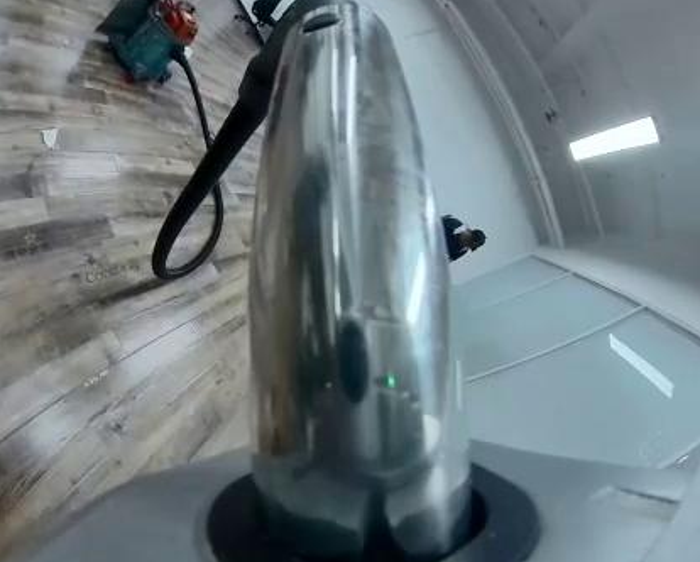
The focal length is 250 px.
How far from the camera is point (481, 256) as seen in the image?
3.516 meters

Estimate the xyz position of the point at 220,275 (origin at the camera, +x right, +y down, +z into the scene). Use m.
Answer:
(-0.620, -0.036, 1.163)

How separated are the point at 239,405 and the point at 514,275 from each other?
3288mm

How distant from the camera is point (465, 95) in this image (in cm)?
300.7

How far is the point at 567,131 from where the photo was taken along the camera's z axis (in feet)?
8.032

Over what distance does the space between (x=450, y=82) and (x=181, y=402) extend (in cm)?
438.9

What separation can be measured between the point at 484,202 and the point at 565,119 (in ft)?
5.238

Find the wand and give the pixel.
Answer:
(350,281)

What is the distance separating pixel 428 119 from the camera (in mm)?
3203

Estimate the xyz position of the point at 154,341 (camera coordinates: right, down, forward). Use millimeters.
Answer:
(-674, 193, 748)

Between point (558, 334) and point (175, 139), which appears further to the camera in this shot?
point (558, 334)

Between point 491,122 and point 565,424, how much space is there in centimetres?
372.0

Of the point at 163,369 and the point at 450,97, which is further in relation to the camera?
the point at 450,97

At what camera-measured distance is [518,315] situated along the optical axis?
2.097 m

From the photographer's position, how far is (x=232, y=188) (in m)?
1.506

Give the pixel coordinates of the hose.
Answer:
(207, 163)

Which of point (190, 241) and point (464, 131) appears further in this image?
point (464, 131)

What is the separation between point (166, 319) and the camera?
825mm

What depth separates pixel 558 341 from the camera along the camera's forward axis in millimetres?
1515
